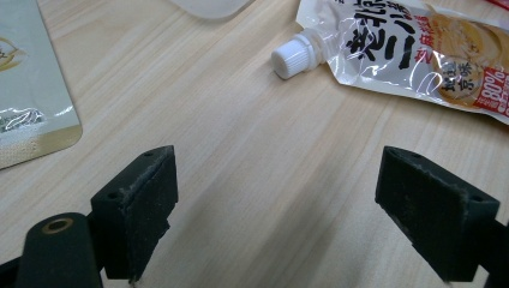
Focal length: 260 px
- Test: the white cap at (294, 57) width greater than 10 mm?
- yep
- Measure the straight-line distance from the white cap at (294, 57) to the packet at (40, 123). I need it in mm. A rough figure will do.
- ~132 mm
